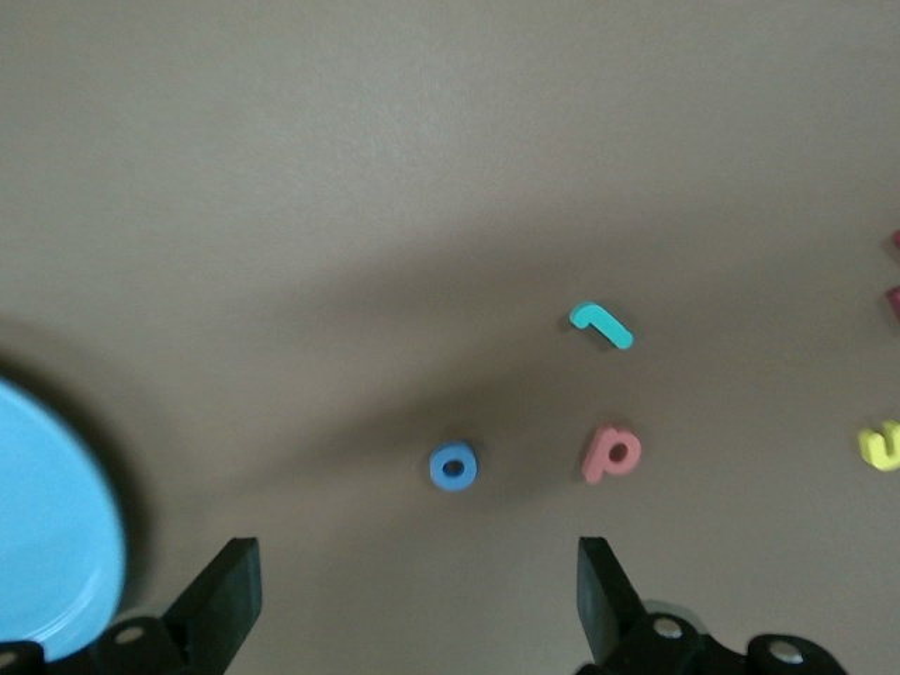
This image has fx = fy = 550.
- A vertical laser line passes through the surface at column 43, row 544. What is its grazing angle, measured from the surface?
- 87°.
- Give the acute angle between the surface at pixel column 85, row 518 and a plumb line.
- 67°.
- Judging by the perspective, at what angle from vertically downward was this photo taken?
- 14°.
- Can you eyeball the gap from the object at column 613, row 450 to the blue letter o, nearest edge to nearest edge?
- 58 millimetres.
